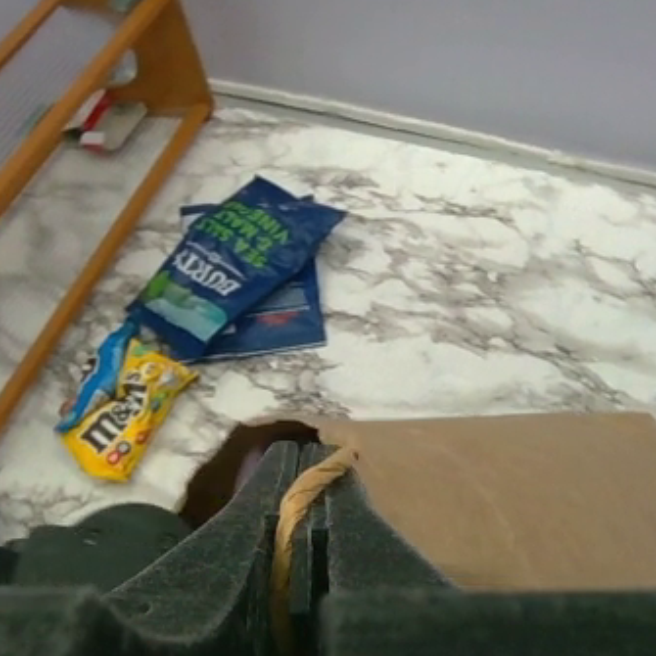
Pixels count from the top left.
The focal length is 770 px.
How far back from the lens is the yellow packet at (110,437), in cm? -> approx. 60.5 centimetres
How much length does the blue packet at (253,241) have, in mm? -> approx. 182 millimetres
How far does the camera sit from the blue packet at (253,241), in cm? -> approx. 69.0 centimetres
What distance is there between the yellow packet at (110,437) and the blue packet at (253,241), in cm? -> approx. 21.3 centimetres
